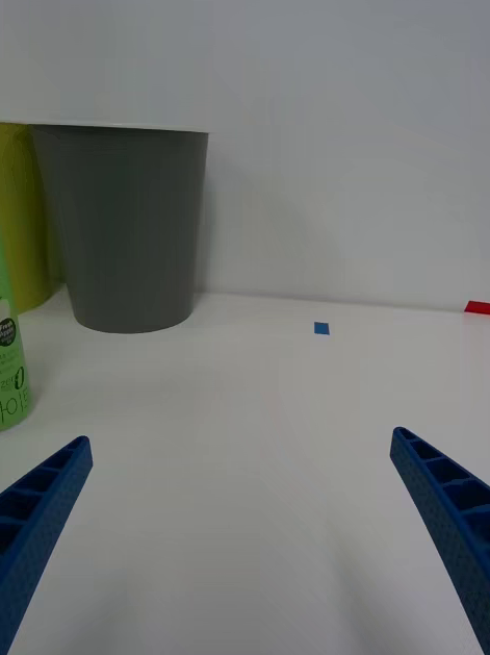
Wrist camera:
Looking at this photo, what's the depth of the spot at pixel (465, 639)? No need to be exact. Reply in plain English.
The camera's distance to the spot at pixel (465, 639) comes out to 8 inches.
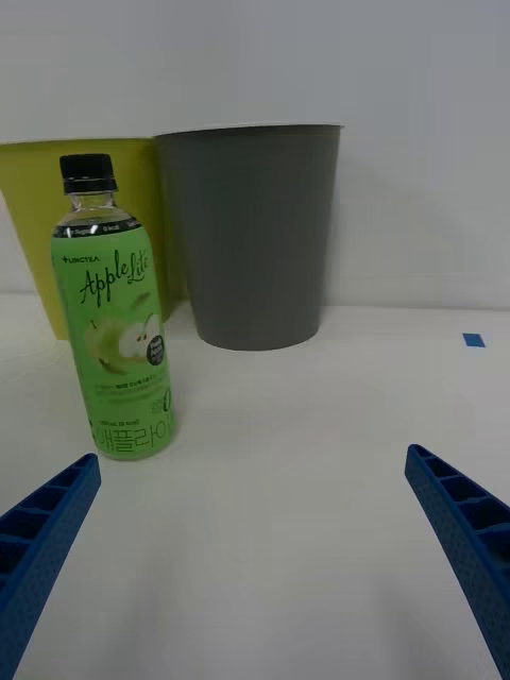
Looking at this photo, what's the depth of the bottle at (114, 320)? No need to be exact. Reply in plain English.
The camera's distance to the bottle at (114, 320) comes out to 10 inches.
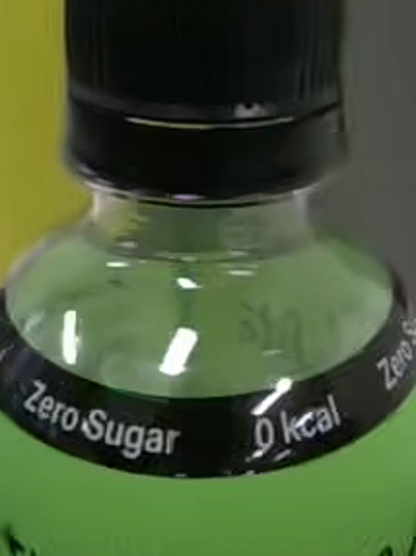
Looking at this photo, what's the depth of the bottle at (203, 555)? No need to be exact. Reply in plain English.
The camera's distance to the bottle at (203, 555) comes out to 4 inches.
